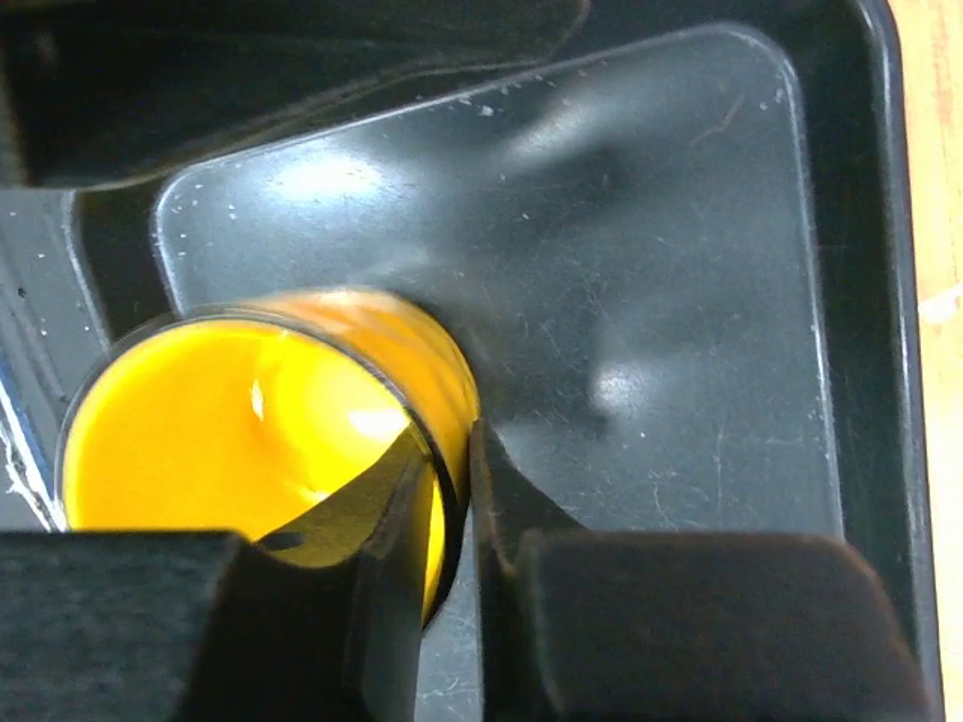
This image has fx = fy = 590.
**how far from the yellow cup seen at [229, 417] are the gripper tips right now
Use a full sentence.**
Distance from the claw tips to the yellow cup seen at [229, 417] is estimated at 8 centimeters.

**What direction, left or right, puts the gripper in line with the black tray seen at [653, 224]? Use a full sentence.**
The black tray seen at [653, 224] lies to the gripper's right.

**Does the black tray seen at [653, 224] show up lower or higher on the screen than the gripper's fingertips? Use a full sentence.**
In the image, the black tray seen at [653, 224] appears higher than the gripper's fingertips.

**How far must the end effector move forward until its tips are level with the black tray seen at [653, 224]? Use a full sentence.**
The approach depth from the fingertips to the black tray seen at [653, 224] is about 7 centimeters.

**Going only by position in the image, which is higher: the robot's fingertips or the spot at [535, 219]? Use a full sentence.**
The spot at [535, 219] is higher in the image.

